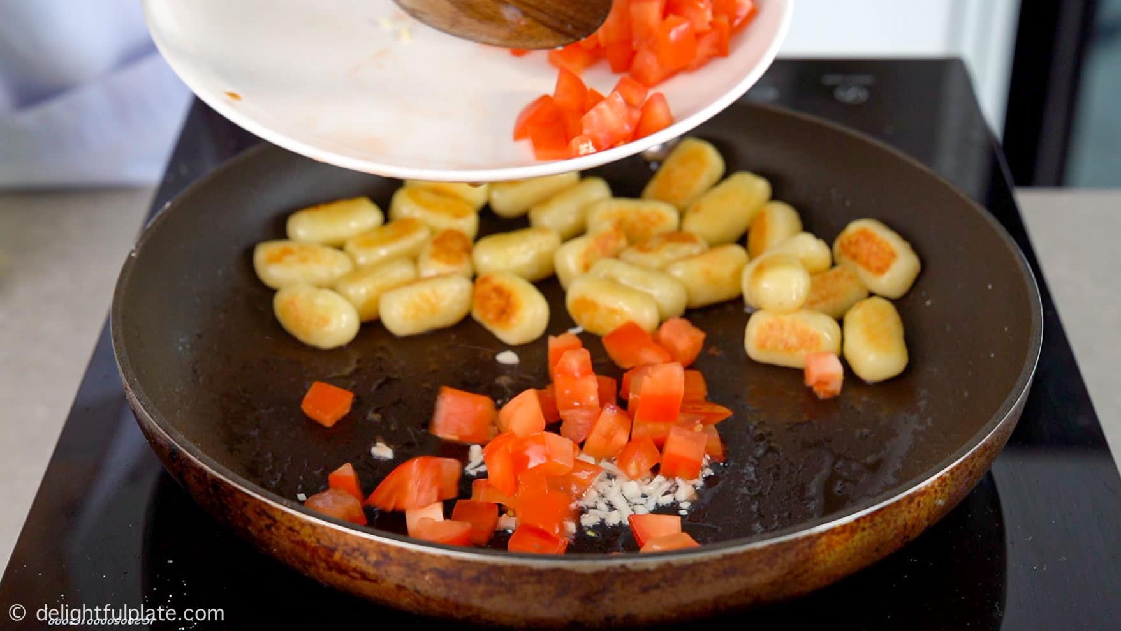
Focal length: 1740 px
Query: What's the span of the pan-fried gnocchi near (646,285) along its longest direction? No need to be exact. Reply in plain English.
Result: Judging from the image, the pan-fried gnocchi near (646,285) is about 3 centimeters long.
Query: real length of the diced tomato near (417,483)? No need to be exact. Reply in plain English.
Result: Based on the photo, the length of the diced tomato near (417,483) is estimated at 3 centimeters.
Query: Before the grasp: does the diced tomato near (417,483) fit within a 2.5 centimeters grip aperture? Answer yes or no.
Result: yes
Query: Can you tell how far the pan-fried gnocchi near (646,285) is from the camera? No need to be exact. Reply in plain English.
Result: The distance from the camera to the pan-fried gnocchi near (646,285) comes out to 55 centimeters.
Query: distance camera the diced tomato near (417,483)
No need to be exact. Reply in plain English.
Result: Relative to the camera, the diced tomato near (417,483) sits at a depth of 48 centimeters.
